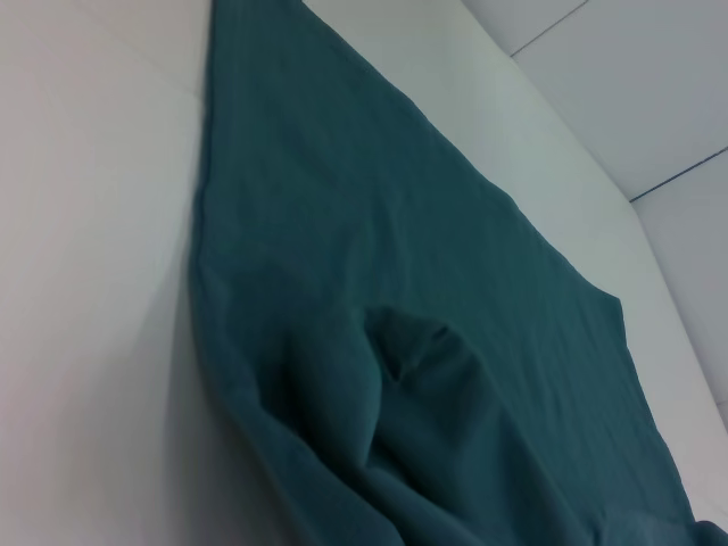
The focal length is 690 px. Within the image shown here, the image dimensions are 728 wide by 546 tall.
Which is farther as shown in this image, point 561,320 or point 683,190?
point 683,190

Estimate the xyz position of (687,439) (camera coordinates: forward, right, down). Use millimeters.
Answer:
(732, 346, 169)

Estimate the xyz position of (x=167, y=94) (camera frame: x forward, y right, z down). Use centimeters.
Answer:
(30.7, -8.3, -8.1)

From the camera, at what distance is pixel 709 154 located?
3.595 ft

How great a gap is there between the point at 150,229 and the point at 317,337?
8.1cm

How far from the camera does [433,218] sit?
0.473m

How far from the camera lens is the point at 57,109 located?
251 mm

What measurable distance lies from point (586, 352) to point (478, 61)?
1.226 feet

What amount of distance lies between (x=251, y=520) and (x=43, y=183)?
0.428ft

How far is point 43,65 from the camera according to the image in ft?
0.842

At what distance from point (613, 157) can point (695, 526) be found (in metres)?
0.657

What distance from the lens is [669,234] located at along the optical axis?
1106mm

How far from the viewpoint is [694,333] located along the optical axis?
3.309ft

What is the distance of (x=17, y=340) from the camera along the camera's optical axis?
0.197 metres

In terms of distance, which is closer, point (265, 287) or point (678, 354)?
point (265, 287)

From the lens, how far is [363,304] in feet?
1.133
